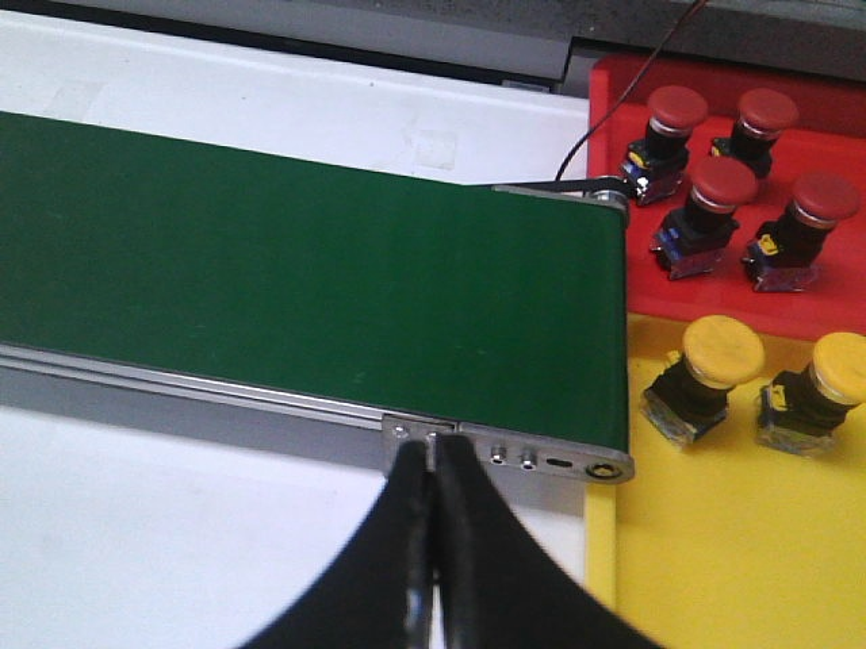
1. Looking at this photo, is the yellow tray seen at <732, 544> or the red tray seen at <828, 138> farther from where the picture was taken? Answer in a sentence.
Between the yellow tray seen at <732, 544> and the red tray seen at <828, 138>, the greater distance from the camera belongs to the red tray.
2. Hey, how wide's the yellow button seen at <723, 350>? Answer in inches. Answer in a sentence.
The breadth of the yellow button seen at <723, 350> is about 1.4 in.
3. How far does the yellow tray seen at <732, 544> sit from the red tray seen at <828, 138>? Answer in inches. Answer in a sentence.
A straight line from the red tray seen at <828, 138> to the yellow tray seen at <732, 544> would be 13.9 in long.
4. How far is the yellow button seen at <723, 350> from me, looking through this camera? Answer in inches. Answer in a sentence.
The yellow button seen at <723, 350> appears at a camera distance of 12.4 in.
